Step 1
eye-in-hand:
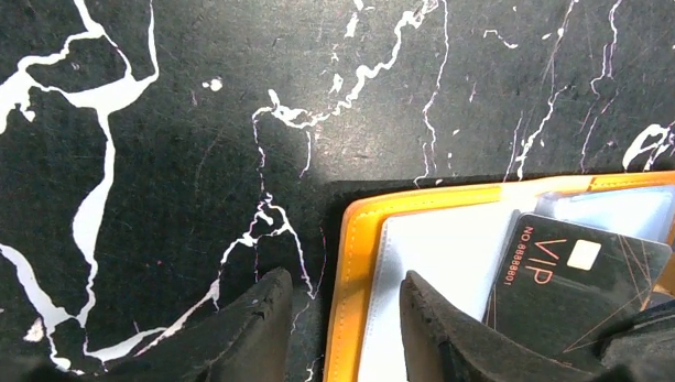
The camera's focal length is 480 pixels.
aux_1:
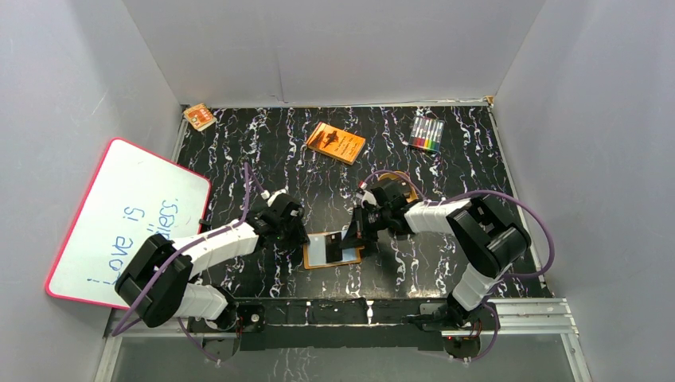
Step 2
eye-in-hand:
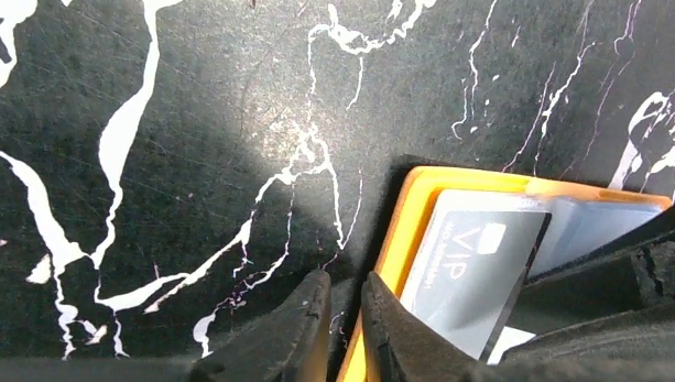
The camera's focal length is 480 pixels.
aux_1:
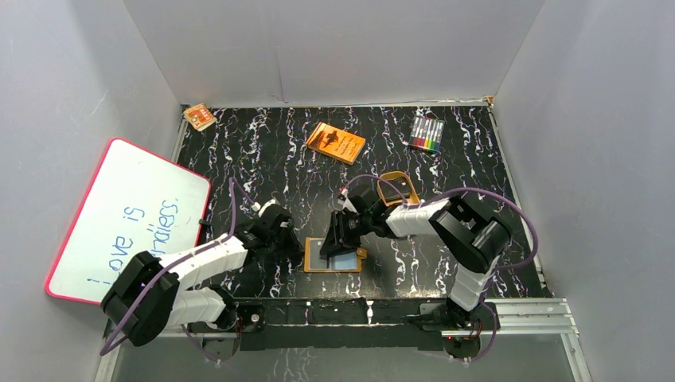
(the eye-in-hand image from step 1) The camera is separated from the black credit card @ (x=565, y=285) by 6.7 inches.
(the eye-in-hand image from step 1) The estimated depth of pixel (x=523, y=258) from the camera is 6.8 inches.
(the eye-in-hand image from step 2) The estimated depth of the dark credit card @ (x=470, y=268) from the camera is 6.3 inches.
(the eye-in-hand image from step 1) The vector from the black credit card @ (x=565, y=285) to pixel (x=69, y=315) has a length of 6.4 inches.
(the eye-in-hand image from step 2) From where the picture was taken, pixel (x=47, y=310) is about 4.5 inches away.
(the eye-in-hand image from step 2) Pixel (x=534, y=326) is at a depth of 7.4 inches.
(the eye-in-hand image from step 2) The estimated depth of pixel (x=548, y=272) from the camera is 7.2 inches.
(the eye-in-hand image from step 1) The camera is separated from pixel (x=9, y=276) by 4.7 inches.
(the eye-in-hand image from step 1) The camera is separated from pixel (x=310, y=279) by 6.0 inches.
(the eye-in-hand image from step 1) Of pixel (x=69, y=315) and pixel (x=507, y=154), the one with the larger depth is pixel (x=507, y=154).
